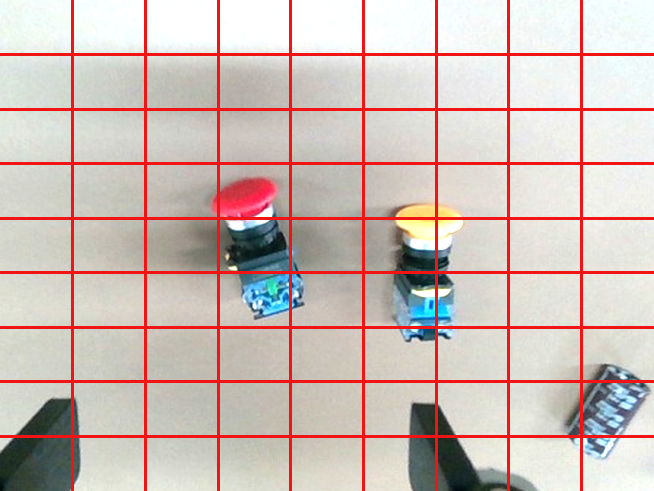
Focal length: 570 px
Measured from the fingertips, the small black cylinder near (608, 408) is 34 cm away.
